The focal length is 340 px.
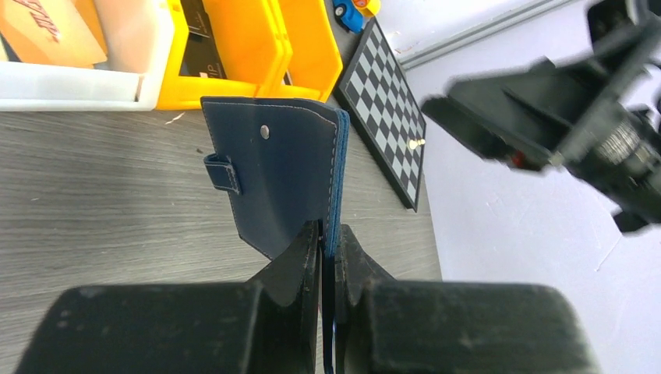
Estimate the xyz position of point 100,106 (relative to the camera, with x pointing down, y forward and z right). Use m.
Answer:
(-0.055, 0.227, -0.156)

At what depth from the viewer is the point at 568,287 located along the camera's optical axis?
69.4cm

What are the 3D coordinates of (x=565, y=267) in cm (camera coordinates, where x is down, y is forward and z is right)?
(16.8, 70.1, 49.4)

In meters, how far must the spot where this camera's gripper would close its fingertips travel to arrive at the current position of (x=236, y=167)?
0.072

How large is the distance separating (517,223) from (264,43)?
683 mm

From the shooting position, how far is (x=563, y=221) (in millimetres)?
709

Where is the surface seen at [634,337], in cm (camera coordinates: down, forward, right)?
(28.6, 63.5, 57.9)

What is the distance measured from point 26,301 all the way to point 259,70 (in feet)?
0.849

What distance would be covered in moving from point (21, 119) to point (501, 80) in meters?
0.311

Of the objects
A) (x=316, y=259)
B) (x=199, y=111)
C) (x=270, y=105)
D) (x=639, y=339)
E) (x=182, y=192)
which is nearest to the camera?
(x=316, y=259)

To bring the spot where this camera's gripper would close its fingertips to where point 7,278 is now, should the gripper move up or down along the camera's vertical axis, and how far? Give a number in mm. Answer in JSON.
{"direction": "down", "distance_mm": 34}

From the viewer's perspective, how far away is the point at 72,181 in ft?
0.752

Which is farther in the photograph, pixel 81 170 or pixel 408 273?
pixel 408 273

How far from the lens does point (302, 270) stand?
0.090m

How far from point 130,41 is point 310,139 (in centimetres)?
20.1

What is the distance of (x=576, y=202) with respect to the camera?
0.701 m

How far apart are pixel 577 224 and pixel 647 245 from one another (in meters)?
0.113

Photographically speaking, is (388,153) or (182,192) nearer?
(182,192)

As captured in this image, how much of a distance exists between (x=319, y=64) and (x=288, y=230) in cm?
32.6

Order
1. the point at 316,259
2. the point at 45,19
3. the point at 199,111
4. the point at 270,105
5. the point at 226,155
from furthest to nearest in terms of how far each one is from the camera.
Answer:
the point at 199,111
the point at 45,19
the point at 226,155
the point at 270,105
the point at 316,259

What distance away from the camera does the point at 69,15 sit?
0.779 feet

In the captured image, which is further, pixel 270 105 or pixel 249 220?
pixel 249 220

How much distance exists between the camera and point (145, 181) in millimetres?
271

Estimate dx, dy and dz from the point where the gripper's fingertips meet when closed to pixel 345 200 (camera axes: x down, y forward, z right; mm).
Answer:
(1, 371, 27)

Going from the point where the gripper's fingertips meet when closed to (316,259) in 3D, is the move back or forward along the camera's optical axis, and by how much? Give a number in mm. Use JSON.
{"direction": "back", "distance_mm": 39}

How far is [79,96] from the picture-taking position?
213 millimetres

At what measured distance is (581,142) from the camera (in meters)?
0.213
